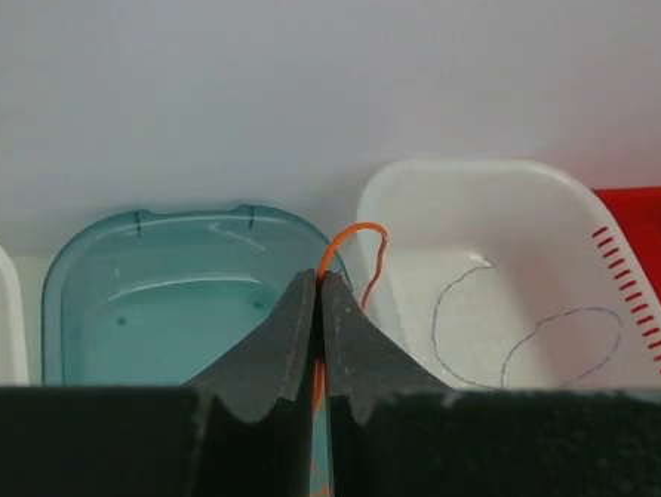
- Roughly how much farther back than the spot at pixel 328,334 is the spot at pixel 559,356? Round it.
- 53 centimetres
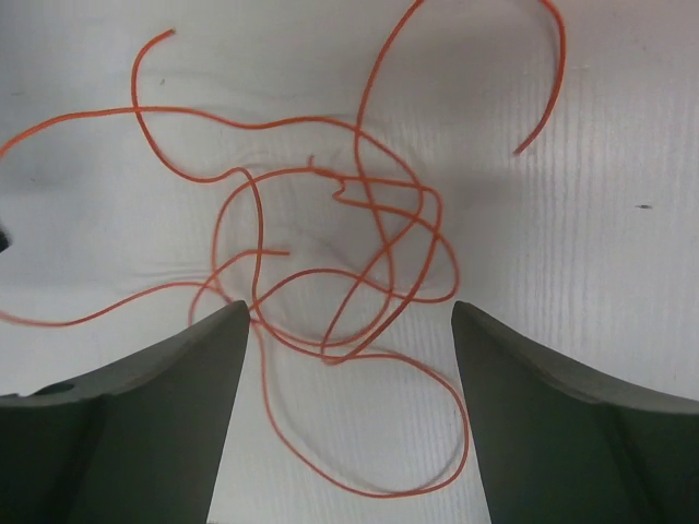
- Roughly how much farther back than the spot at pixel 626,330 is the spot at pixel 48,95? Round it.
- 3 centimetres
